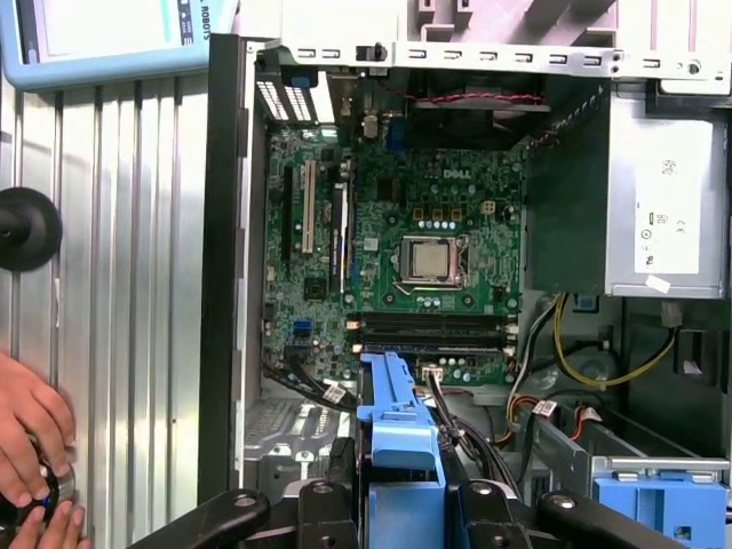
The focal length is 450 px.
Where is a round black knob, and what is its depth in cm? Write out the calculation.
Position in the image: (23, 229)
Edge pixels: (31, 189), (31, 271)
Apparent size = 271 - 189 = 82 px
Physical size ≈ 8.2 cm
Depth = focal length · physical size / apparent size = 450 · 8.2 / 82 = 45.0 cm
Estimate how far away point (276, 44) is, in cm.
27.9
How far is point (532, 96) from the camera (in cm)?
29.5
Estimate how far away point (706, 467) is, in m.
0.289
